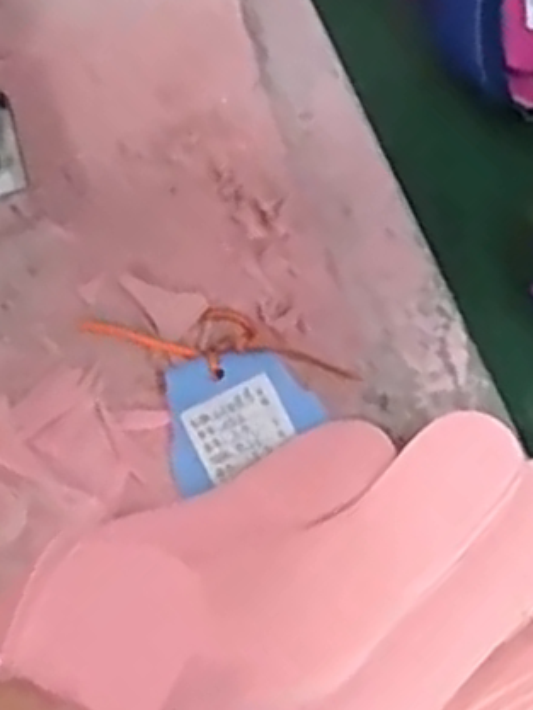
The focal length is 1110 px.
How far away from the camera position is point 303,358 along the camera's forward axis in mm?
629

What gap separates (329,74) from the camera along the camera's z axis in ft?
2.38

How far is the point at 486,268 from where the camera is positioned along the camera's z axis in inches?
27.42

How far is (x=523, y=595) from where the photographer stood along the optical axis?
0.54 m

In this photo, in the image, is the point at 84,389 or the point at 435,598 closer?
the point at 435,598

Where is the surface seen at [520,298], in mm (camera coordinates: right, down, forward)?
(155, -34, 692)

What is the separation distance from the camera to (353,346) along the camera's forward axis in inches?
25.28

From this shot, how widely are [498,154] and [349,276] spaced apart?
5.75 inches

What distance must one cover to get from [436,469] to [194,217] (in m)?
0.21

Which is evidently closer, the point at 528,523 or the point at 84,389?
the point at 528,523

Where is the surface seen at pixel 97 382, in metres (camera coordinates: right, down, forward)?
(-0.095, 0.016, 0.622)

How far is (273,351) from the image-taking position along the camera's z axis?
0.62 m

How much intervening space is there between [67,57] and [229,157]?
13.5cm

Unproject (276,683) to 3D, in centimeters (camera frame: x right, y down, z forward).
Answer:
(0.4, 14.4, 48.6)

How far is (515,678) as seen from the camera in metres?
0.52

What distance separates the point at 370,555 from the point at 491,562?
57 mm

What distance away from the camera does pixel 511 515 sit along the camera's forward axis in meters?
0.54

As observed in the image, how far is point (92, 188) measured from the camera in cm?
66.6

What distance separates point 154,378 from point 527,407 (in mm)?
217

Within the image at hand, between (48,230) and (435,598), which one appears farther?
(48,230)

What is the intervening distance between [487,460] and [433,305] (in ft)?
0.45
